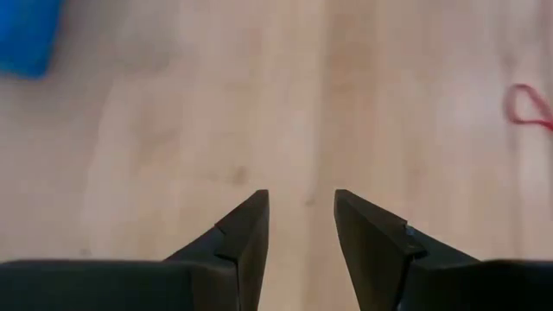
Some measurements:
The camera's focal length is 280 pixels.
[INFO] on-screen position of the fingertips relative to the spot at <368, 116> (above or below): below
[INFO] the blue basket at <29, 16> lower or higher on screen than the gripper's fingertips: higher
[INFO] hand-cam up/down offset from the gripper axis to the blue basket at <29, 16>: 0.074 m up
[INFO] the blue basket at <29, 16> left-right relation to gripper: left
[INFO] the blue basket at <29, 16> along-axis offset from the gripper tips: 0.054 m
